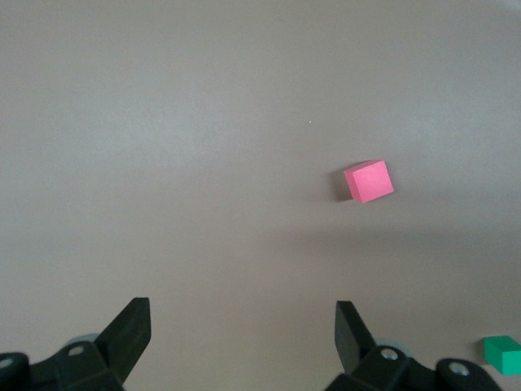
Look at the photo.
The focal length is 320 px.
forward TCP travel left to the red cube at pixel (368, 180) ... 39.8 centimetres
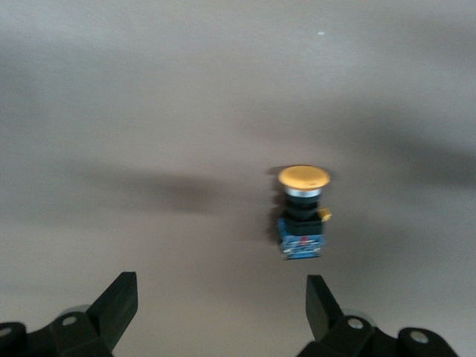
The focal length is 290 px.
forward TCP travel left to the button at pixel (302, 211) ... 7.5 centimetres
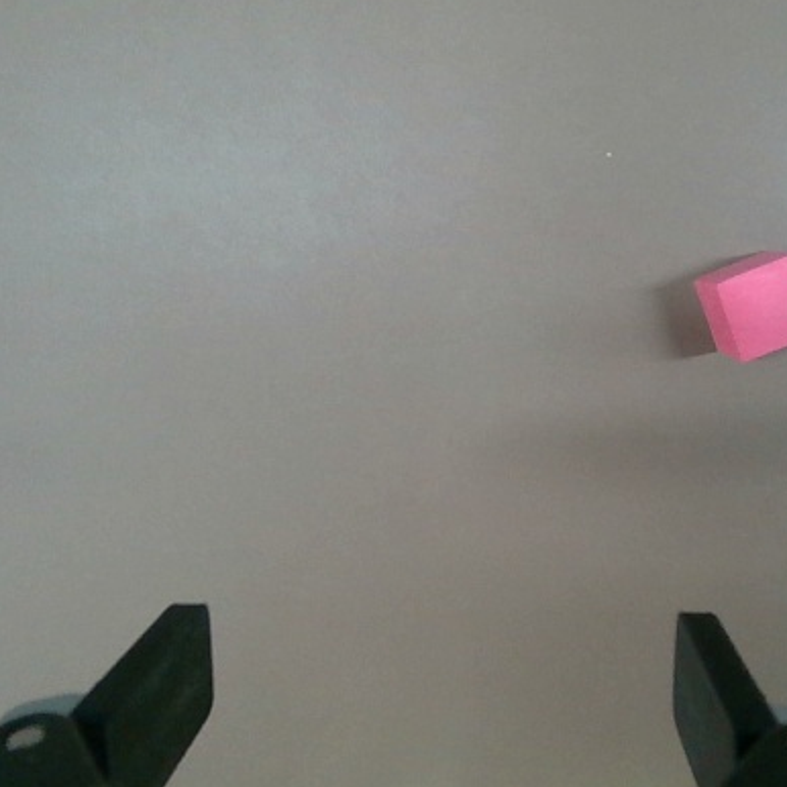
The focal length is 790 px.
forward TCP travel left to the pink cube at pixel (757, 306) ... 38.8 centimetres
